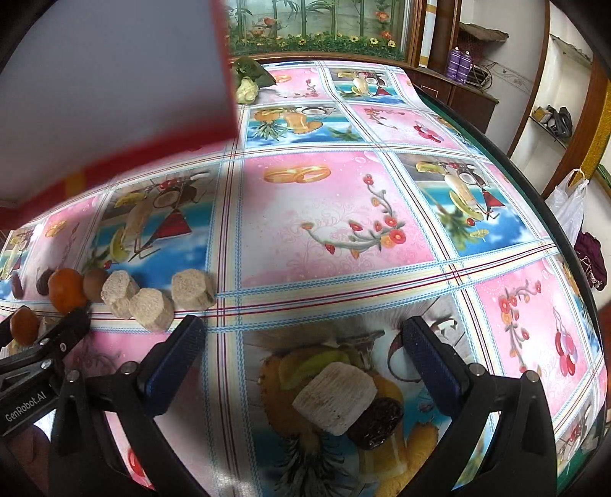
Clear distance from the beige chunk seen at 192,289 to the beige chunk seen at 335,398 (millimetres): 65 millimetres
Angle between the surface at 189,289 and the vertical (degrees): 82°
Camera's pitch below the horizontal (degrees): 54°
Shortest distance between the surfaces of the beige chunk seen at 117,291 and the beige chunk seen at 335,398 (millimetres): 102 millimetres
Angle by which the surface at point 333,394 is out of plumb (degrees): 83°
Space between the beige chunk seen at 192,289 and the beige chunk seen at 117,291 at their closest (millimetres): 27 millimetres
